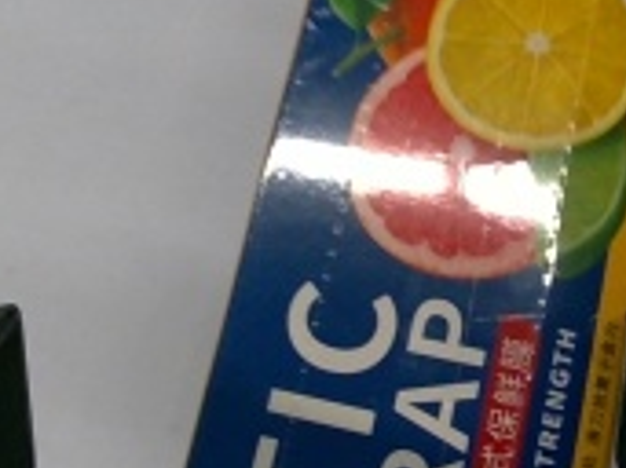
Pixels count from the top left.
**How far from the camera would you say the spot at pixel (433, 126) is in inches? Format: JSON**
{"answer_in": 4}

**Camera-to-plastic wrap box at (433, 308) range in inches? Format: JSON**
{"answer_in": 4}

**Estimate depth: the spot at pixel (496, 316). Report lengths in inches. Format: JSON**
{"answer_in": 4}

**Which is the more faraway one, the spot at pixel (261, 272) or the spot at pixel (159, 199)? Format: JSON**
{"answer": "spot at pixel (159, 199)"}

